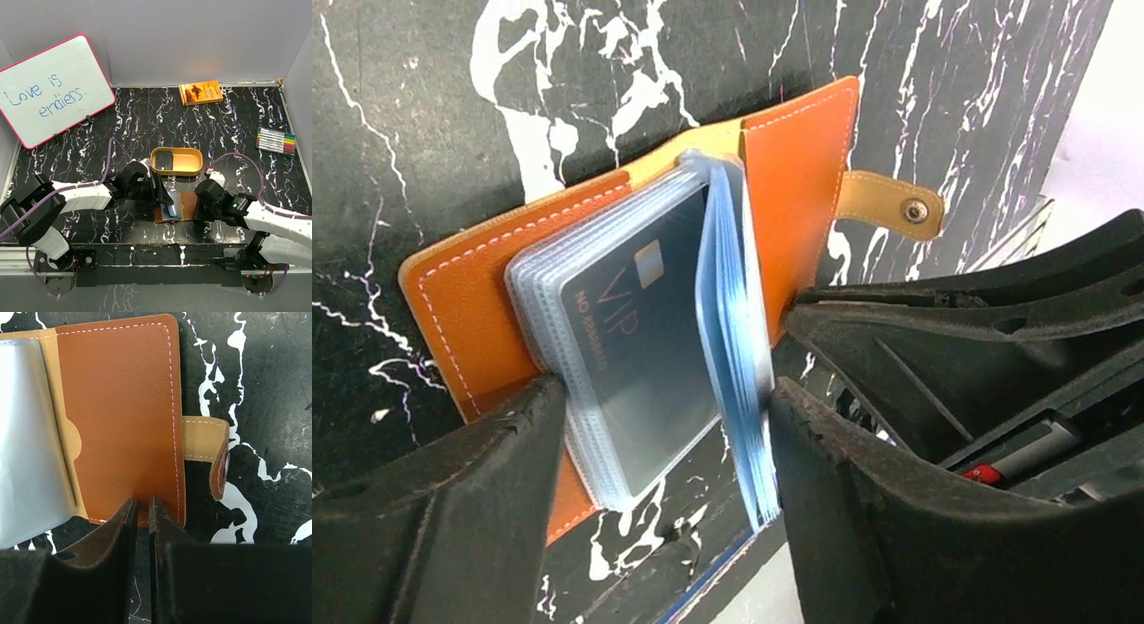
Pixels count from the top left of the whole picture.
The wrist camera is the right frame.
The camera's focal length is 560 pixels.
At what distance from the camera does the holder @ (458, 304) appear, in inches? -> Close to 4.5 inches.
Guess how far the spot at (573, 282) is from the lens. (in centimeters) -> Around 12.4 centimeters.
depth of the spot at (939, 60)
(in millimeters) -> It's 265 millimeters away.
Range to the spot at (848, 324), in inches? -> The depth is 8.4 inches.
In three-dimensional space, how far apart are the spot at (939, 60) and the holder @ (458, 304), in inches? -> The distance is about 9.6 inches.
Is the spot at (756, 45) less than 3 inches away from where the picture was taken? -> no
